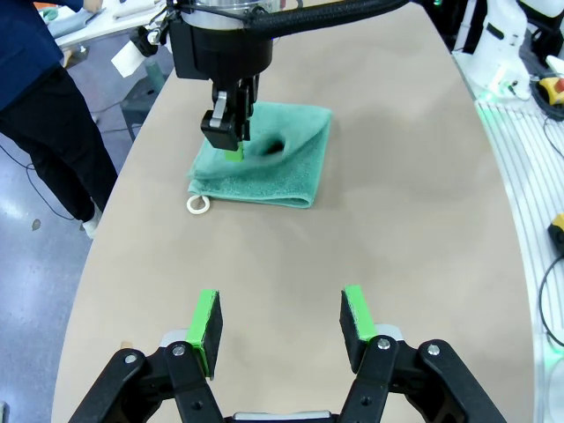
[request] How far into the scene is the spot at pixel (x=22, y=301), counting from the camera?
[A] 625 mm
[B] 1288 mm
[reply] B
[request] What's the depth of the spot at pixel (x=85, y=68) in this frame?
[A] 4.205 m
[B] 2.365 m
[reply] B
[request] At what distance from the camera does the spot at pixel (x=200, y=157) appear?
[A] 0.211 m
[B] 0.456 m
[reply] B
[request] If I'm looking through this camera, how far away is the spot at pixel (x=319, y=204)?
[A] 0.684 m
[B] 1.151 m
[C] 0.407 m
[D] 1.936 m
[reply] C
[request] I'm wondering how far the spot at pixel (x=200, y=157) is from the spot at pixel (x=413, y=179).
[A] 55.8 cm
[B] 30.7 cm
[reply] B
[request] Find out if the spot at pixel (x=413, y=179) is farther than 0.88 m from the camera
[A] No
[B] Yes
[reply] A
